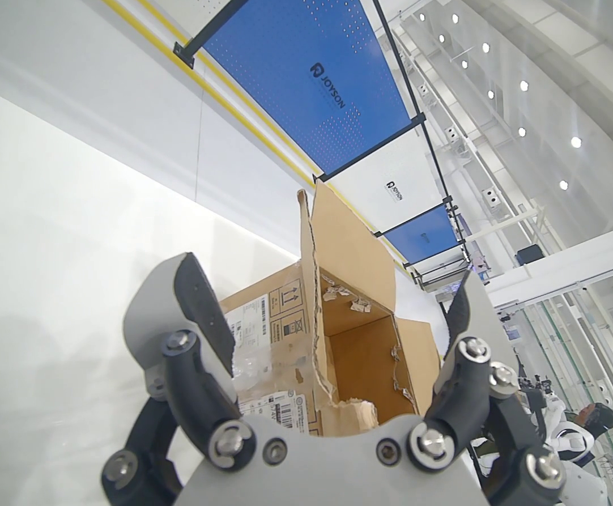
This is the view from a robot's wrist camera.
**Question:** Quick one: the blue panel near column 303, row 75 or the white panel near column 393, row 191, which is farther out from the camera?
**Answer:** Probably the white panel.

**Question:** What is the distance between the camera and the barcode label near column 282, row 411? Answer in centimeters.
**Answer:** I'd say 26.3 cm.

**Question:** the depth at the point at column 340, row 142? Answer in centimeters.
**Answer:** I'd estimate 237.0 cm.

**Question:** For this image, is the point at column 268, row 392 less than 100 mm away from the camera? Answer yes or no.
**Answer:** no

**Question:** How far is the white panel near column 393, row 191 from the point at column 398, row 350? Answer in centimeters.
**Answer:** Somewhere around 277.7 cm.

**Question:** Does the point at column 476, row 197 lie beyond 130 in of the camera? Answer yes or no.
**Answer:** yes

